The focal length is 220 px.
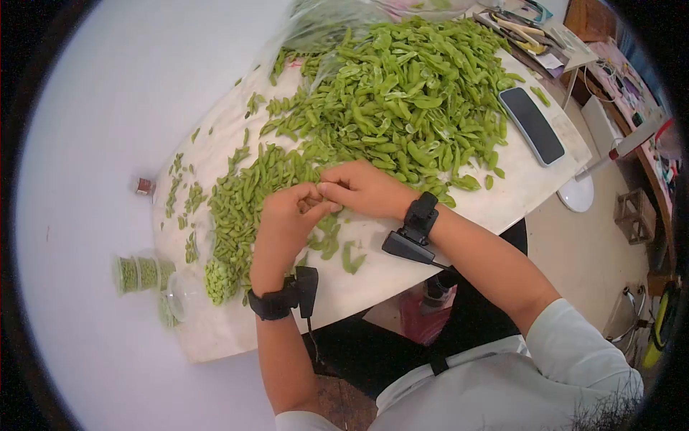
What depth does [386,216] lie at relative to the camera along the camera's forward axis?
0.888 ft

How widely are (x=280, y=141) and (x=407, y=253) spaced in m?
0.33

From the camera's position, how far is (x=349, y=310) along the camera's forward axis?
340 millimetres

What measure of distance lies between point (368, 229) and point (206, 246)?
387 mm

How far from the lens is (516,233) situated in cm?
41.1

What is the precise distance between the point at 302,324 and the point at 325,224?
16.6 centimetres

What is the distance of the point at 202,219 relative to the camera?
1.495 ft

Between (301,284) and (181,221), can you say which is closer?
(301,284)

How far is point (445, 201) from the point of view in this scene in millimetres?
312

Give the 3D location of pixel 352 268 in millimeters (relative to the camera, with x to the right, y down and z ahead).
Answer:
(-2, 66, 341)

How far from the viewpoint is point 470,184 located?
0.997ft

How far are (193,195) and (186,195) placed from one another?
1.80 inches

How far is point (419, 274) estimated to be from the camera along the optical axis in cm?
32.3

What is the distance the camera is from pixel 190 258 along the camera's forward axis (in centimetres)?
46.3

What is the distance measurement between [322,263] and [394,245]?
0.12m

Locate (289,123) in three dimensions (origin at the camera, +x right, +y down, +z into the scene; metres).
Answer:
(-0.133, -0.212, 0.409)

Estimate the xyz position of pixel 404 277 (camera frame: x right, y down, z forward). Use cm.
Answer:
(7.8, 7.9, 32.8)

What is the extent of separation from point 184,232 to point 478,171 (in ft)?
2.31

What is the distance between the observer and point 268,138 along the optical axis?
0.42 m
